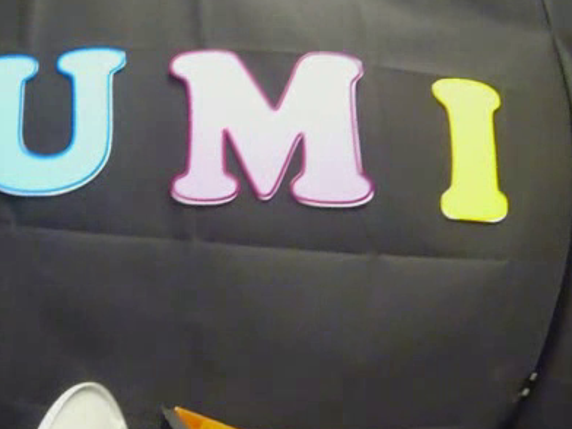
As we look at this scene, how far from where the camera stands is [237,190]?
0.784m

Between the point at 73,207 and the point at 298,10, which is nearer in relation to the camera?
the point at 73,207

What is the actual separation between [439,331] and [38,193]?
2.533 feet

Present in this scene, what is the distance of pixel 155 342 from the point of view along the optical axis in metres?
0.734

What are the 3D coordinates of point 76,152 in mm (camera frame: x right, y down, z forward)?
(-348, -124, 746)

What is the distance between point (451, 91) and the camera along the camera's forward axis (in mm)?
893

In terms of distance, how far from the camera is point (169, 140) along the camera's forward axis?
777mm

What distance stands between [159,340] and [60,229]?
272 mm

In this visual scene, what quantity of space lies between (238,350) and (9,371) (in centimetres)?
40.3

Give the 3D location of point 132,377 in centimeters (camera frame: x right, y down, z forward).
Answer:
(-23.5, 31.0, 72.2)

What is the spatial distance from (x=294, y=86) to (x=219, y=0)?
0.242 metres

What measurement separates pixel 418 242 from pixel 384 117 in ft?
0.820

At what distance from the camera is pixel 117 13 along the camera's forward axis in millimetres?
800

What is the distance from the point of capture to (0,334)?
690mm

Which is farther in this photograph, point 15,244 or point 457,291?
point 457,291

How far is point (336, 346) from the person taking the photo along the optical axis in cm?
78.6

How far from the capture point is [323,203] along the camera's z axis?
80.7cm

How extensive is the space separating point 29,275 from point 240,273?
13.97 inches

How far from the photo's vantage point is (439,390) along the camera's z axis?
83.0 cm

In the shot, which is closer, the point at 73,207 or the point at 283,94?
the point at 73,207

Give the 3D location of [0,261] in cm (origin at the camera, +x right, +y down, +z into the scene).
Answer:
(-47.7, 9.6, 70.2)
